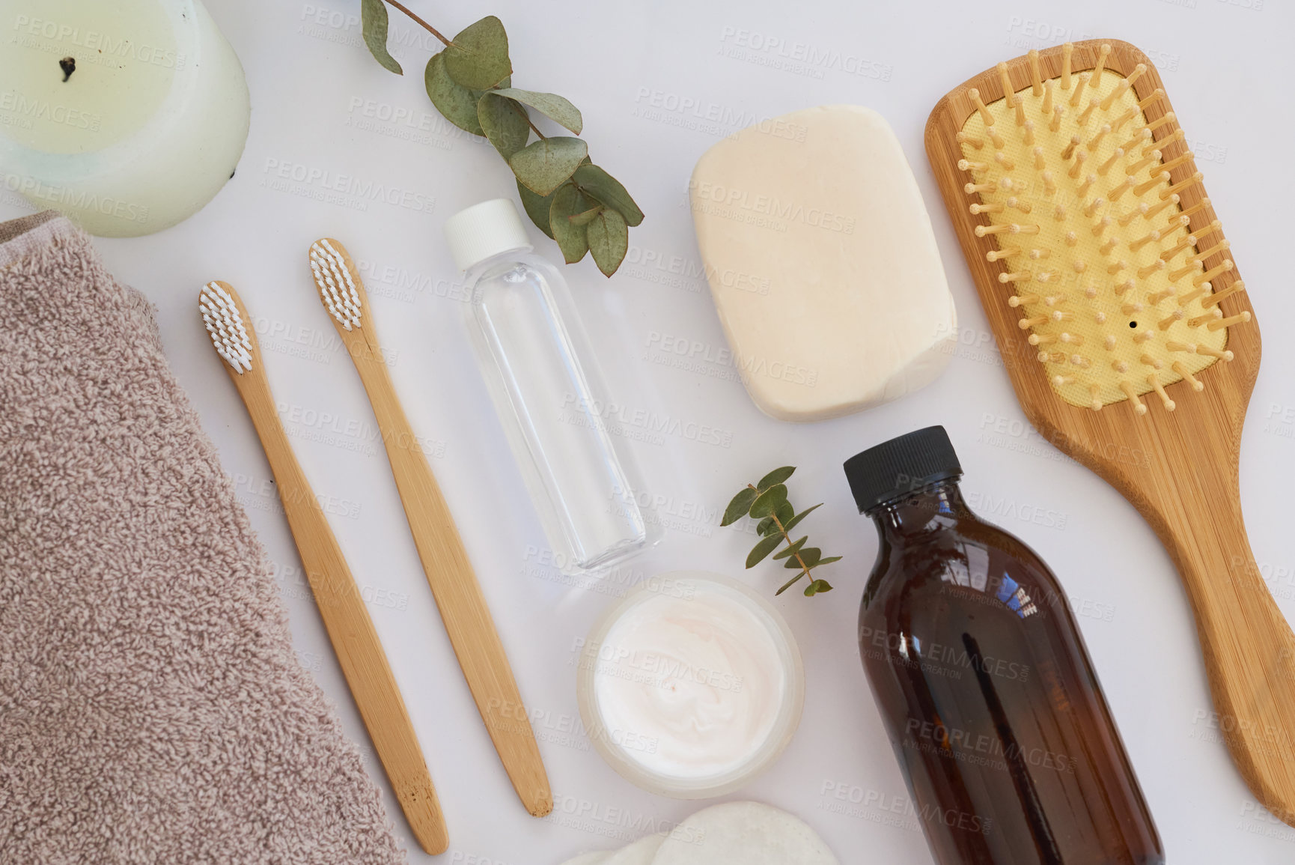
Depth to the clear plastic bottle at (546, 390), please. (in mm) Roughly is fine. 336mm
What's the 3D distance the eucalyptus sprig at (778, 529) to the cream jar at (690, 685) in mm? Roughly is fine. 55mm
How far off is the white bottle cap at (484, 232) from whoever took this picture in mm? Roughly is fine. 310mm
Less than 800mm from the camera: is that where the cream jar is? Answer yes or no. yes
